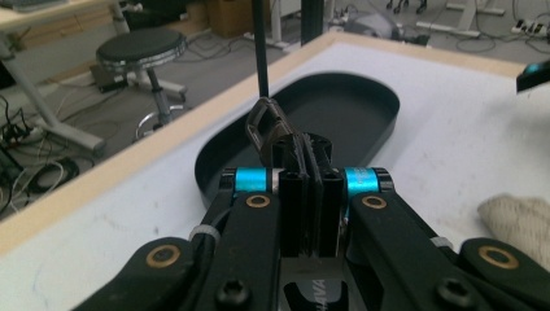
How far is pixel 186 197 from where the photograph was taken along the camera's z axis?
29.4 cm

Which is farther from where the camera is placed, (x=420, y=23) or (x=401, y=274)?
(x=420, y=23)

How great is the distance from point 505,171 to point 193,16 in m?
2.688

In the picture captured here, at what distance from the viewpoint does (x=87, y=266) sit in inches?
9.45

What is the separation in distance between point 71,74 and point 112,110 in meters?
0.622

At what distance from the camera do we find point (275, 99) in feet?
1.249

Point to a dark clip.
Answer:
(267,123)

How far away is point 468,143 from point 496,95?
149 millimetres

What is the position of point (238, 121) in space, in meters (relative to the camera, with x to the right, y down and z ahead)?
(-0.044, -0.041, 0.335)

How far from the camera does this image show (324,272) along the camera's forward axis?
0.291ft

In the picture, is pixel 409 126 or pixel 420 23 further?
pixel 420 23

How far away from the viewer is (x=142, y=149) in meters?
0.378

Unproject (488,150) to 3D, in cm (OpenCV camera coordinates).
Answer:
(25.1, -0.6, 32.8)

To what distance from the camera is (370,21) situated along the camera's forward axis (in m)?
1.821

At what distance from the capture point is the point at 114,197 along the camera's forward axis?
29.8 cm

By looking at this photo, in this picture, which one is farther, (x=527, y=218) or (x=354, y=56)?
(x=354, y=56)

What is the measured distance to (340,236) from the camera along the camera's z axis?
8.6 cm

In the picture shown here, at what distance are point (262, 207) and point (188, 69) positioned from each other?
2.116 metres
